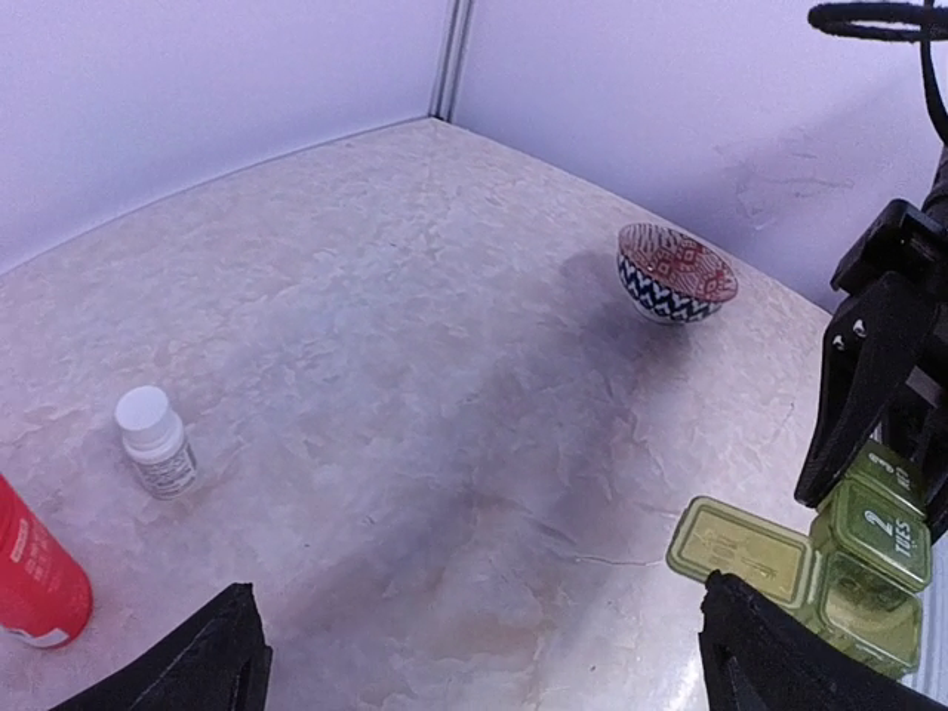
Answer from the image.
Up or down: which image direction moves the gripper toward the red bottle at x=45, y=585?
down

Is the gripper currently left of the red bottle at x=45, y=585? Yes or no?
no

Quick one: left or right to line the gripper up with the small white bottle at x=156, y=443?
left

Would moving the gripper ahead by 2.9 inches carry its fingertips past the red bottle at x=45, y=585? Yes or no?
yes

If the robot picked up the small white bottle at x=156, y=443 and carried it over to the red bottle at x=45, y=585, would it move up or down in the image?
down

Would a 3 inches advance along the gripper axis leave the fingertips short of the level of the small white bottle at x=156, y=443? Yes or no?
yes

